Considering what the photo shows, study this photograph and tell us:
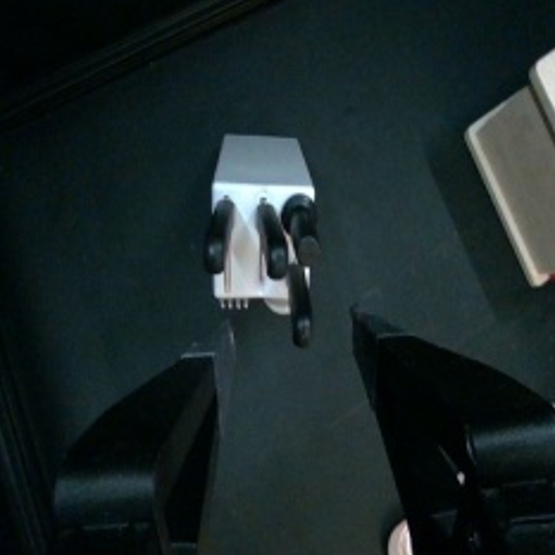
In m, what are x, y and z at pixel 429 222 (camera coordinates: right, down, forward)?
(0.164, -0.044, 0.397)

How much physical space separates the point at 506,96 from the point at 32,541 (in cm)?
59.4

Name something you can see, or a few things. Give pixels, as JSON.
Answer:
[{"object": "cleaver", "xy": [265, 177]}]

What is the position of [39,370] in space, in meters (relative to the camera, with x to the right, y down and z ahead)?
(-0.238, 0.070, 0.376)

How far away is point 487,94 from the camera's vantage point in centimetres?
41.0

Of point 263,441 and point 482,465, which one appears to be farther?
point 263,441

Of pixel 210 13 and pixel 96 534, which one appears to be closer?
pixel 96 534

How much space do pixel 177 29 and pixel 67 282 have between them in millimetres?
230

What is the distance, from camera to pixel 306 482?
0.371 meters

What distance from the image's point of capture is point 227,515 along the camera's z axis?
0.368 m

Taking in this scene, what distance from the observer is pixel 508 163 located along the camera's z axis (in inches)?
14.45

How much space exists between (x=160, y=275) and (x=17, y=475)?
0.625 ft

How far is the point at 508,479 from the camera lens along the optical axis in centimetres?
7.0

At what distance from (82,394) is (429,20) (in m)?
0.481

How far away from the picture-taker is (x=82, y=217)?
0.390m

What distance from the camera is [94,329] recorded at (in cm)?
38.1

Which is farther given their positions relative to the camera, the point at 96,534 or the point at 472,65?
the point at 472,65

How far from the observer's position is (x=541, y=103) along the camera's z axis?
0.288 m
